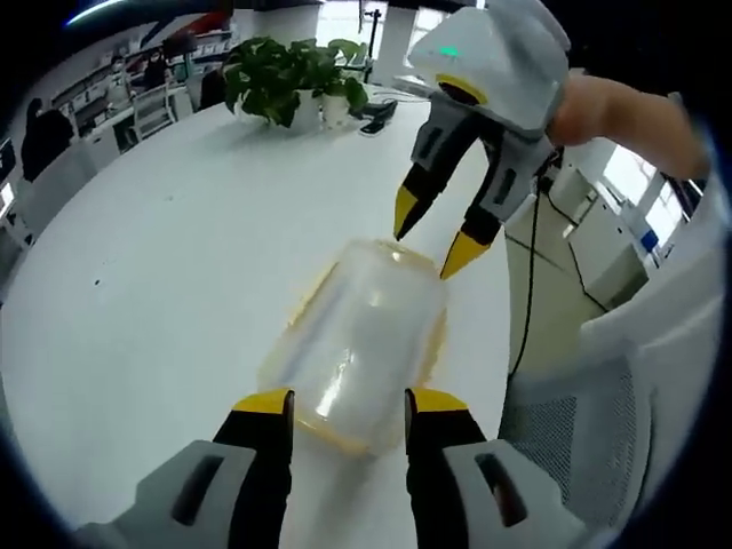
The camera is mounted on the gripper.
I need to know: is the round white table at x=172, y=264 nearer the camera than the potted green plant at x=293, y=74 is? Answer yes or no.
Yes.

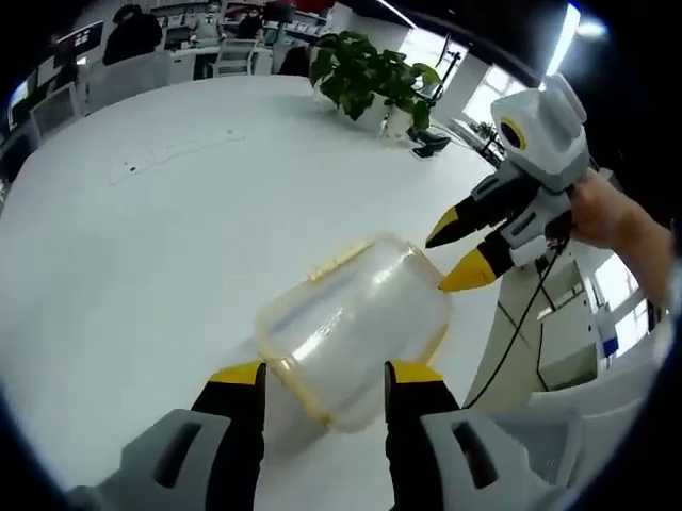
I need to know: is the point at x=459, y=247 nearer the camera than the point at x=273, y=400 is? Answer yes or no.
No.

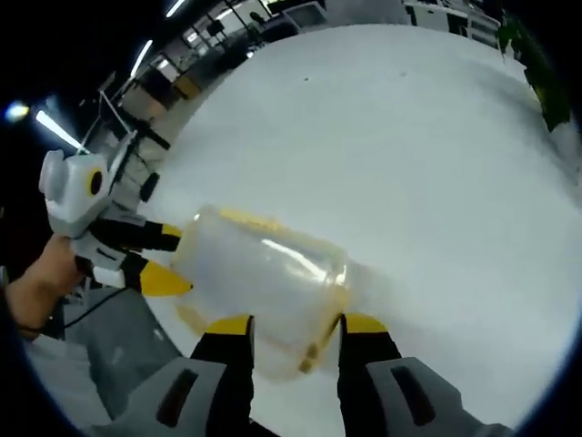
I need to know: is the point at x=262, y=193 nearer the camera than the point at x=138, y=290 is? Answer yes or no.
No.

